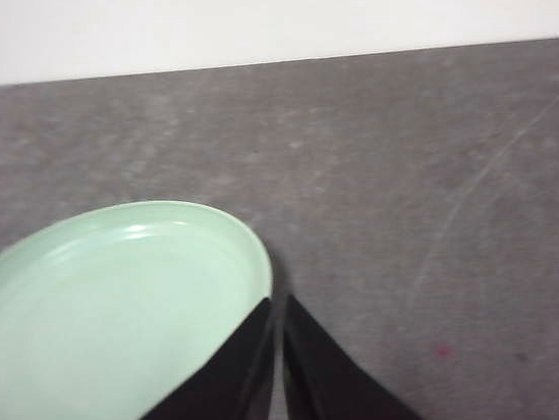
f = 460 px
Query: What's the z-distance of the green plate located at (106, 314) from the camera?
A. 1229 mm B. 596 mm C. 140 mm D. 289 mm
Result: D. 289 mm
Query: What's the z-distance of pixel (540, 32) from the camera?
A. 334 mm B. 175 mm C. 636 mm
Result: C. 636 mm
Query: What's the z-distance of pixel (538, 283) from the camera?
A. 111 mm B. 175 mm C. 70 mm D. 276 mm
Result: D. 276 mm
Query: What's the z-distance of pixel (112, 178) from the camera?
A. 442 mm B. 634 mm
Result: A. 442 mm
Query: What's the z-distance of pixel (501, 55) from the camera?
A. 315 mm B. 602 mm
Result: B. 602 mm
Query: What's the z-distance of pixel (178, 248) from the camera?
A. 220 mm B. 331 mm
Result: B. 331 mm
